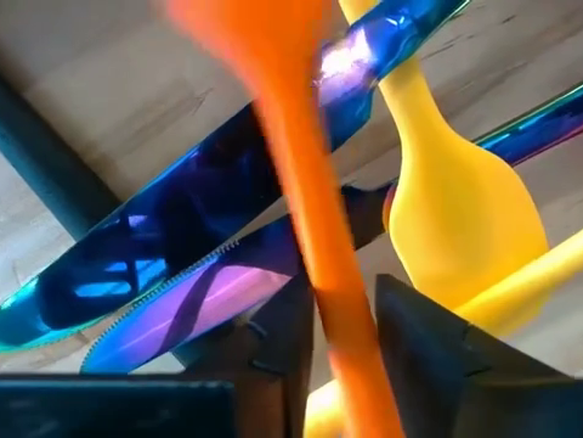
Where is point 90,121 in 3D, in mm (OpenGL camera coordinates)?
(-58, 28, -115)

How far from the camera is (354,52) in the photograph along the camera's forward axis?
8.3 cm

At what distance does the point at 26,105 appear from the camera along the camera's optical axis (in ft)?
0.361

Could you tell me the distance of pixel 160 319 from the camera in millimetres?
117

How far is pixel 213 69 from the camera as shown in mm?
111

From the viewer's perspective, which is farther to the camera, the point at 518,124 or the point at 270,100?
the point at 518,124

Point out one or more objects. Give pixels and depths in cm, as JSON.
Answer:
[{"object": "orange utensil", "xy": [303, 208], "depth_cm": 8.7}]

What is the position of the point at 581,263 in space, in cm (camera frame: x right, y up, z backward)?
(7.6, -1.2, -10.0)

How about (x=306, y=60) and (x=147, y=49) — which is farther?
(x=147, y=49)

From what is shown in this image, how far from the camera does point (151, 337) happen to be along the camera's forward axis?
0.119 metres

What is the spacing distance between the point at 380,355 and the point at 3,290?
124 millimetres

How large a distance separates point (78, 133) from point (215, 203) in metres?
0.057

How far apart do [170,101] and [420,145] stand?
0.070 meters

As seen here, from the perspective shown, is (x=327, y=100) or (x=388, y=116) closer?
(x=327, y=100)

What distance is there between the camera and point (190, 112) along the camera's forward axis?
115 millimetres

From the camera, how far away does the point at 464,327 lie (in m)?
0.070

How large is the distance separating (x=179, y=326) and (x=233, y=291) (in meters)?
0.020

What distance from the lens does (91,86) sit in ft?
0.366
